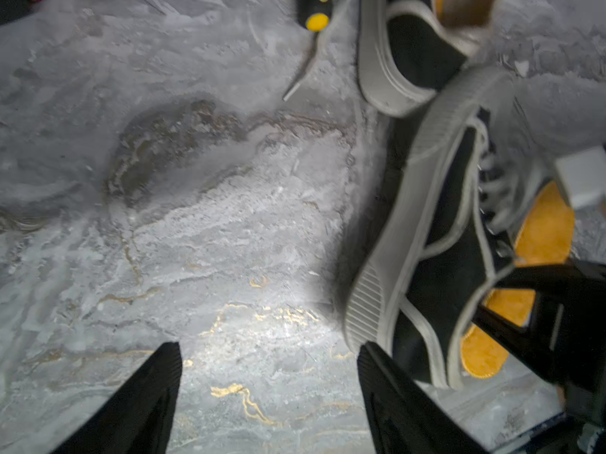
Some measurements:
Input: lateral offset of the orange insole at column 543, row 243 from the end effector's fingertips. A rough figure will do.
Output: Right: 311 mm
Input: Estimate how much forward motion is left before the fingertips come level with the orange insole at column 543, row 243. A rough figure will do.
Output: 182 mm
Input: Estimate how much forward motion is left before the fingertips come level with the shoe at column 411, row 54. A rough figure will do.
Output: 171 mm
Input: To aim at the shoe at column 411, row 54, where should the TCP go, across and up or down? A rough figure will do.
Output: Right: 112 mm and up: 104 mm
